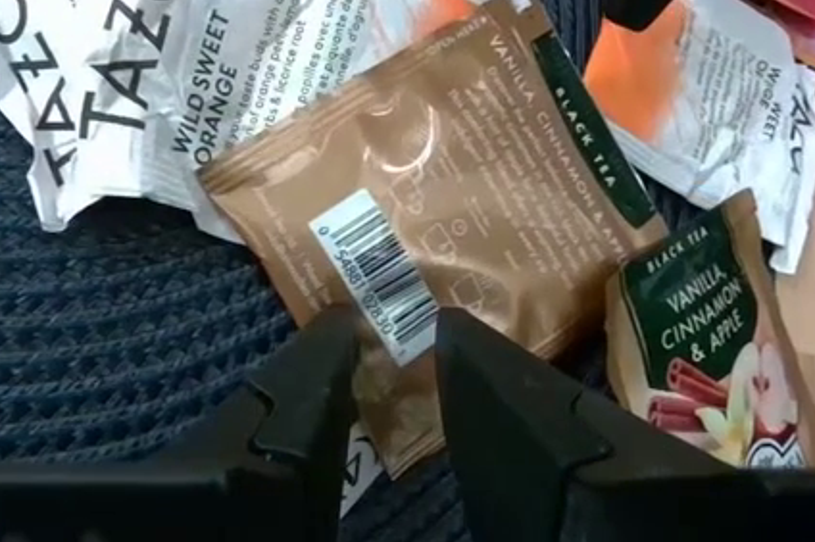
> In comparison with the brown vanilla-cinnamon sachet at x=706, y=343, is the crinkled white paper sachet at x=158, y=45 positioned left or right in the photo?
Left
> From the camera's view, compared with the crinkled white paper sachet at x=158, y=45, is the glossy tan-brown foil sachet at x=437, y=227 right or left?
Right
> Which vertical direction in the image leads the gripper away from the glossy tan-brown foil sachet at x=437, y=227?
Down
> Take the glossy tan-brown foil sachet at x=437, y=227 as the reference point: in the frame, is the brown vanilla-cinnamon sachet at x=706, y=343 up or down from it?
Down
